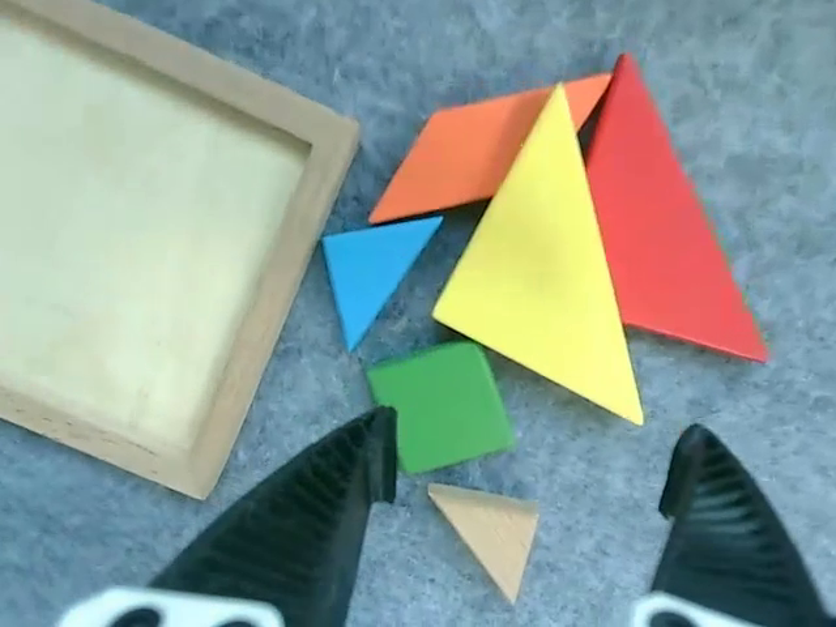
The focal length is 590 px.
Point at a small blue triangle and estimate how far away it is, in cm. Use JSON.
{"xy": [372, 268], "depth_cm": 16.5}
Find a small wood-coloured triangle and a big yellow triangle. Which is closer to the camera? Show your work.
Small wood-coloured triangle: pixel (495, 529), depth ~ 18.0 cm
Big yellow triangle: pixel (549, 274), depth ~ 15.9 cm
Depths: 15.9 < 18.0
Closer: big yellow triangle
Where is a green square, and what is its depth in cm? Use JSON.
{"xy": [440, 404], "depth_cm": 17.0}
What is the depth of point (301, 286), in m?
0.173
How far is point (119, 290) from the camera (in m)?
0.172
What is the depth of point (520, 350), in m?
0.162
